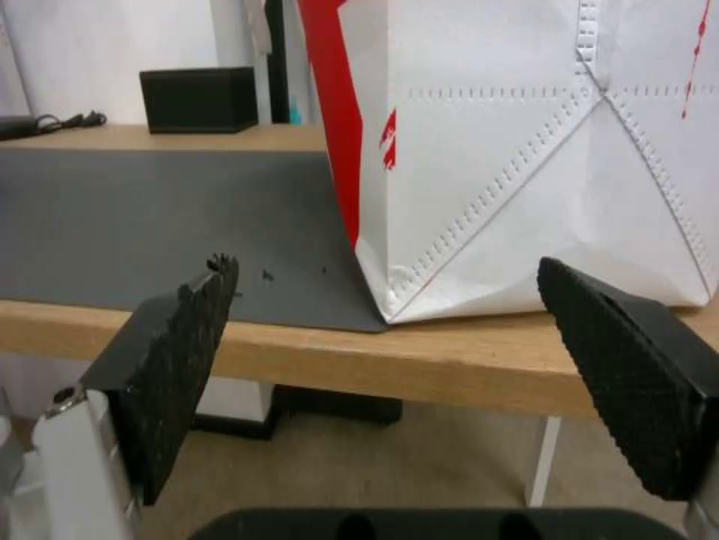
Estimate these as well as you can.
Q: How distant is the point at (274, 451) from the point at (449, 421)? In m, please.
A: 0.579
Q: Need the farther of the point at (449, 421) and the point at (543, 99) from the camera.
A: point at (449, 421)
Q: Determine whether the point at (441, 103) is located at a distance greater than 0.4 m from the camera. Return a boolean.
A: False
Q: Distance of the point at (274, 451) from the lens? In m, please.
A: 1.137
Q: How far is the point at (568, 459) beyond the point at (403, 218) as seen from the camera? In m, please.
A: 0.941
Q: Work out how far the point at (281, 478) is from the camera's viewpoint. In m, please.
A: 1.070
